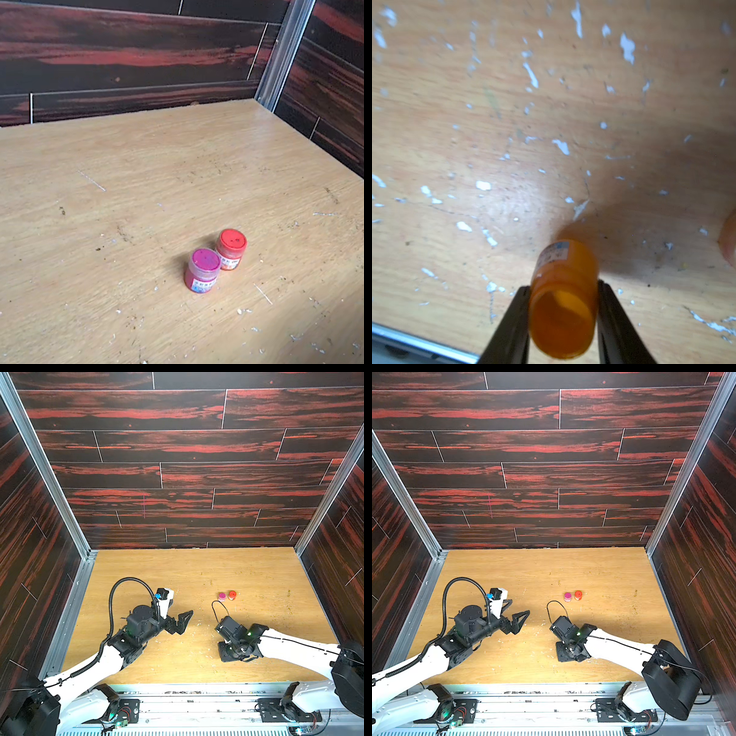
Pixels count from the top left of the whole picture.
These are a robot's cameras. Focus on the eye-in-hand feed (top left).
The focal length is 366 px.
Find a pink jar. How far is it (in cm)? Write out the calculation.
Pixel: (202, 270)
Opposite edges: (195, 292), (209, 248)
Span in pixels = sqrt((209 - 195)^2 + (292 - 248)^2) = 46 px
Actual span ≈ 4.5 cm
Distance = focal length * actual span / span in pixels = 366 * 4.5 / 46 = 35.8 cm
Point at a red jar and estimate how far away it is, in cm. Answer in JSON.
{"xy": [232, 249], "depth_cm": 40.2}
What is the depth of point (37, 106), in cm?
52.0
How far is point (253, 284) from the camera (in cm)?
41.9
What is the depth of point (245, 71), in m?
0.759
